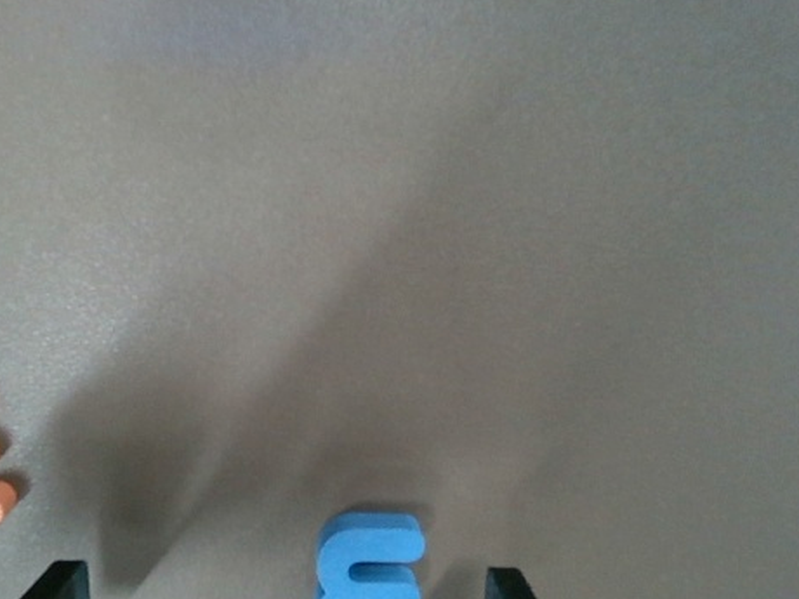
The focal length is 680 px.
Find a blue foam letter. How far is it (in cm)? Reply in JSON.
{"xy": [369, 592], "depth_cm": 15.3}
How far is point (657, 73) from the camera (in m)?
0.14
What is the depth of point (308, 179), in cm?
13.8
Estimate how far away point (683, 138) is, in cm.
13.9
